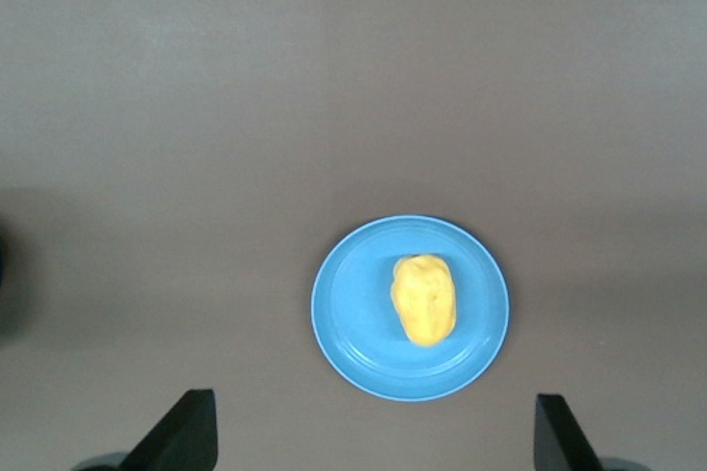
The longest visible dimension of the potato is 0.088 m.
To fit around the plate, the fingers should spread 0.200 m.
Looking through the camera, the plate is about 0.563 m away.
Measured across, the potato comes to 0.058 m.
